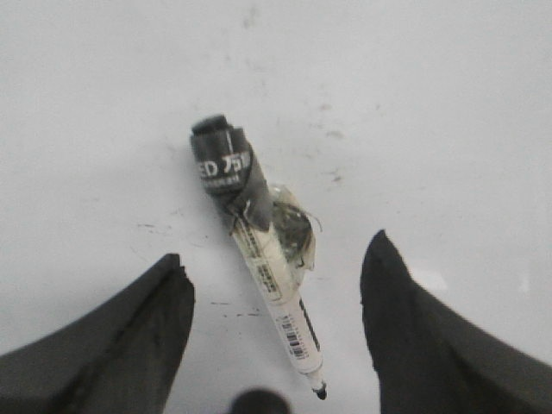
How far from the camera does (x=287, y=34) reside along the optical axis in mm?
145

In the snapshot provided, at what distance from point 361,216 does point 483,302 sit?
7.2 centimetres

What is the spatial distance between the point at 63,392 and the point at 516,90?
159 millimetres

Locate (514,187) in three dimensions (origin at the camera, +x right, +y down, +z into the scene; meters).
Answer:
(0.093, 0.000, 0.167)

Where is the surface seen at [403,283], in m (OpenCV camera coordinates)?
(0.028, 0.021, 0.095)

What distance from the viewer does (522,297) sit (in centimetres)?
19.0

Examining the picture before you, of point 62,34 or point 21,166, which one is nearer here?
point 62,34

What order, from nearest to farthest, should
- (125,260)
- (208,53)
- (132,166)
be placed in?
(208,53)
(132,166)
(125,260)

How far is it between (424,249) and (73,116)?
5.97 inches

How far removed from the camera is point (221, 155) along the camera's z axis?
13.6cm

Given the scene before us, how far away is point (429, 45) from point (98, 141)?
0.420 feet

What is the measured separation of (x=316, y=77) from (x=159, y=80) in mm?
57

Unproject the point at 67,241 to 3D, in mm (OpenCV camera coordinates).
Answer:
(-93, 24, 190)

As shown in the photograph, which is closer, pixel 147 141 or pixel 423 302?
pixel 423 302

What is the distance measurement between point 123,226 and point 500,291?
168 millimetres

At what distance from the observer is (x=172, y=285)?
0.108 meters

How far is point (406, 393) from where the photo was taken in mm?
87

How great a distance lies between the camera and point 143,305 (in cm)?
9.1

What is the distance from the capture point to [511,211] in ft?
0.563

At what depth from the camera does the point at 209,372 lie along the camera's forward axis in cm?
21.9

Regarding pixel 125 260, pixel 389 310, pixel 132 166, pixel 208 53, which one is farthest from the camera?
pixel 125 260

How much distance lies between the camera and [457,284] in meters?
0.188
